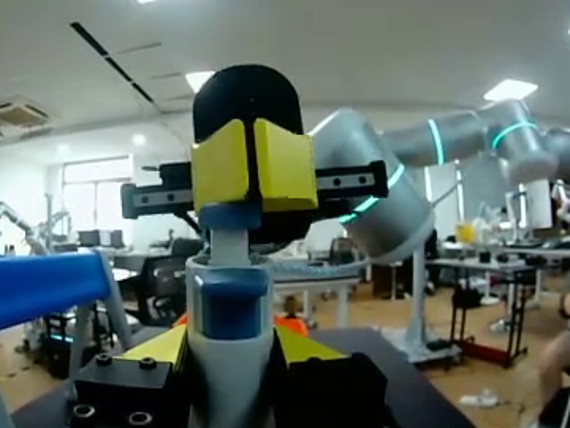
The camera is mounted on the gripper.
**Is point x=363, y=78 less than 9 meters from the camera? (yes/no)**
Yes

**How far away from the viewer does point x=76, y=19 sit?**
Looks like 1.81 meters.

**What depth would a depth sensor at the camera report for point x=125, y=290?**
4.16 meters.

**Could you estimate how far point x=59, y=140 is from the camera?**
I'd say 4.15 meters.

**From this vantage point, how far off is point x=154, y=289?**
I'd say 2.02 meters.

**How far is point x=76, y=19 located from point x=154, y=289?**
About 2.05 meters apart.

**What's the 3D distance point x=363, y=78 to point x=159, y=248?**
It's about 3.54 meters.

